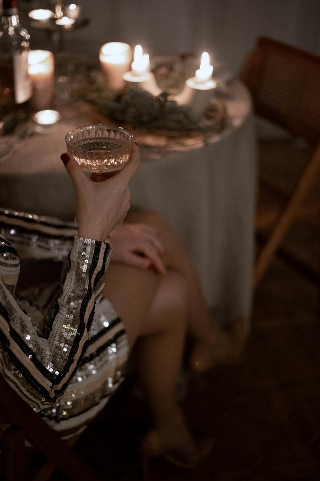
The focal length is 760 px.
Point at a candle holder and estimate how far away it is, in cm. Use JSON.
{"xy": [56, 26], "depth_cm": 170.3}
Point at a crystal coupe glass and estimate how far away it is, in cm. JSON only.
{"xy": [100, 147], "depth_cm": 123.7}
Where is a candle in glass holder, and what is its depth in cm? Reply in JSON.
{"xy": [198, 87], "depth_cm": 159.5}
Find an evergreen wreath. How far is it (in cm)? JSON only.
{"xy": [140, 108], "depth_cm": 153.2}
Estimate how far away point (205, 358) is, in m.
1.81
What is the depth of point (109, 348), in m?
1.35
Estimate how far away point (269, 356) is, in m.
2.02
